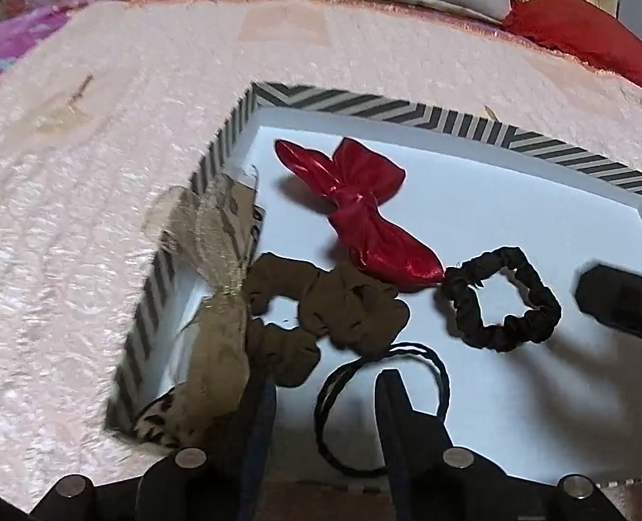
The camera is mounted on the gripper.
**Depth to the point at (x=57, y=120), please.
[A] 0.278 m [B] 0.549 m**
A

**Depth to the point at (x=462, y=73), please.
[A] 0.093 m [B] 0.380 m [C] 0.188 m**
B

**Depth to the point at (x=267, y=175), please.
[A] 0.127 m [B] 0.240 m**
B

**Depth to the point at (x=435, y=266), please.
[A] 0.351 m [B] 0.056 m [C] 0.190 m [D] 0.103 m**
C

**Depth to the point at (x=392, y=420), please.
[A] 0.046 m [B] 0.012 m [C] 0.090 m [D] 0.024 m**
C

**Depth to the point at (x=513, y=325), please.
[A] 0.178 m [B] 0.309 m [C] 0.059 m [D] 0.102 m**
A

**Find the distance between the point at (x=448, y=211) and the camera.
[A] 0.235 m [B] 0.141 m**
A

